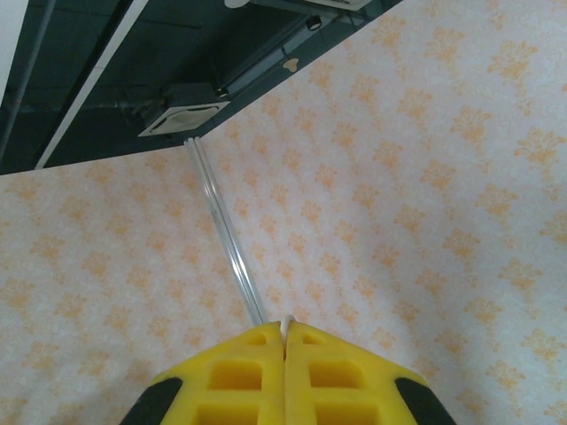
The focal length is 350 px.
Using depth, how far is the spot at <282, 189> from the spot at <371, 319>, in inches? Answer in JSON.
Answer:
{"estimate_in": 13.7}
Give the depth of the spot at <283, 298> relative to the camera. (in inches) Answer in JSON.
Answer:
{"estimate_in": 35.9}
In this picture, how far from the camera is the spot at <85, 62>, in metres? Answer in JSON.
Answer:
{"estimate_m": 2.638}
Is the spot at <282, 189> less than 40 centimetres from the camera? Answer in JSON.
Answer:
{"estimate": false}
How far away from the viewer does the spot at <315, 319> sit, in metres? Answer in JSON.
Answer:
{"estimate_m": 0.856}
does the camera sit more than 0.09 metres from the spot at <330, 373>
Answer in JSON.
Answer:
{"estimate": false}
